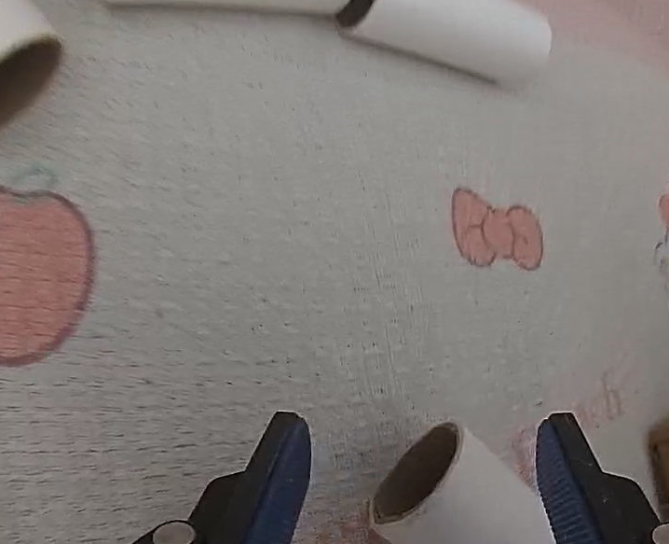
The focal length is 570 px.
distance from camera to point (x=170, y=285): 17.2 cm
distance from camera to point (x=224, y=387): 16.9 cm
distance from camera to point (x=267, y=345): 18.0 cm
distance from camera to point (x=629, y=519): 7.5 cm
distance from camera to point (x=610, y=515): 7.7 cm
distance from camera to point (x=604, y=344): 25.7 cm
